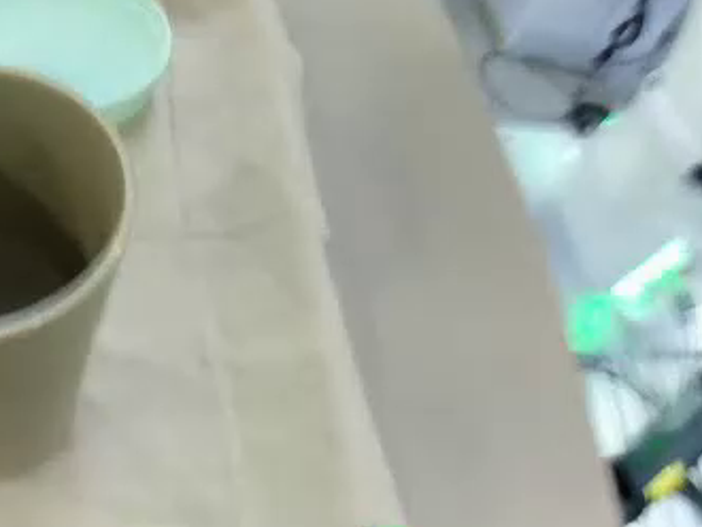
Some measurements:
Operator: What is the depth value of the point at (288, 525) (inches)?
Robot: 12.3 in
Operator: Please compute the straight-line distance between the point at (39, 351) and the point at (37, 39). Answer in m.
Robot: 0.240 m
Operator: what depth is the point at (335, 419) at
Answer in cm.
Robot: 34.2 cm
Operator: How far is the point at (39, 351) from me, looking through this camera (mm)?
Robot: 180 mm
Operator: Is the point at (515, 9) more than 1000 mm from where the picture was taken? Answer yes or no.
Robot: yes
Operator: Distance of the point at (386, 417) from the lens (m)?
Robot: 0.374 m
